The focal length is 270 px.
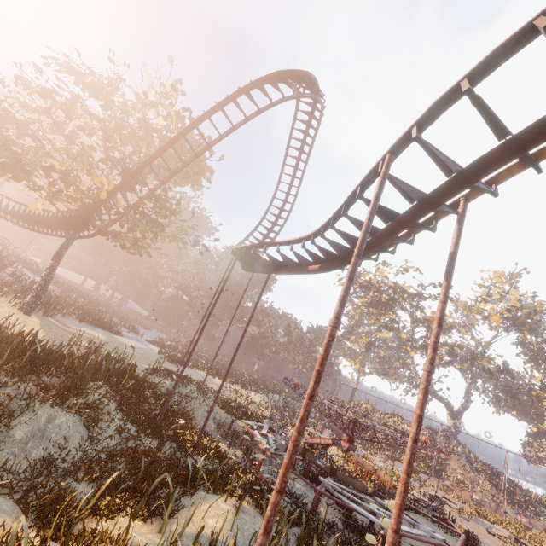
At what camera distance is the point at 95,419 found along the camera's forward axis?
9.81m

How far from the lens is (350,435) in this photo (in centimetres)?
1616

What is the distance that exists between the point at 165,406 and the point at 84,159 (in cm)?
1492

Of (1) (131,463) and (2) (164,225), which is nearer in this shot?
(1) (131,463)

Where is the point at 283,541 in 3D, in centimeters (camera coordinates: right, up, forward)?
(33, -828, 842)

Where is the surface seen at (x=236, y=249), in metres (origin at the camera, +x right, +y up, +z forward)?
(-2.11, 1.37, 15.92)

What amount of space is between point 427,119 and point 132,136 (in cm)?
1780

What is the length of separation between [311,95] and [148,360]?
2413 centimetres

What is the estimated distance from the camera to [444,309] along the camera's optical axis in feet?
17.9

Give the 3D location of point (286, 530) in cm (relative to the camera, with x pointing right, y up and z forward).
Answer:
(46, -888, 943)

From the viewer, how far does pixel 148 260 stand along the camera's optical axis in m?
57.3

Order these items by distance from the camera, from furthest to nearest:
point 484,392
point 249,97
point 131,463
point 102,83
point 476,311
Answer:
point 484,392
point 476,311
point 102,83
point 249,97
point 131,463

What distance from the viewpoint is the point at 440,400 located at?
4216cm

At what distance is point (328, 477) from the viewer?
521 inches

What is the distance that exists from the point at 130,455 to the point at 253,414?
46.5ft

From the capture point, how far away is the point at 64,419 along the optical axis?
8.46 metres

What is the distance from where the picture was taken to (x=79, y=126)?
17016 millimetres

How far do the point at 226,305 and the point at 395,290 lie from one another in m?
42.4

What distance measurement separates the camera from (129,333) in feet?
125

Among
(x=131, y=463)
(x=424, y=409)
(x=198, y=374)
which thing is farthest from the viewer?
(x=198, y=374)

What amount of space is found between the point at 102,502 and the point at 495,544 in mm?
24110

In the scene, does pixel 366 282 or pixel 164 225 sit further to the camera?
pixel 366 282
